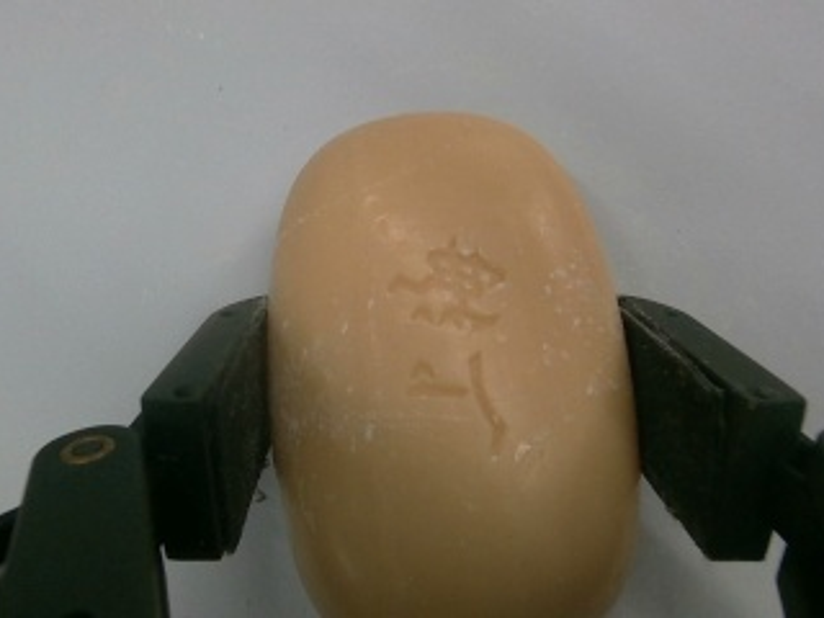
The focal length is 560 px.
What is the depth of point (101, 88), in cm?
12.4
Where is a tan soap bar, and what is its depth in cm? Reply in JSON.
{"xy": [454, 405], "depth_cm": 7.2}
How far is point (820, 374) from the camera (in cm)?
10.2
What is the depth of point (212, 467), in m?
0.067
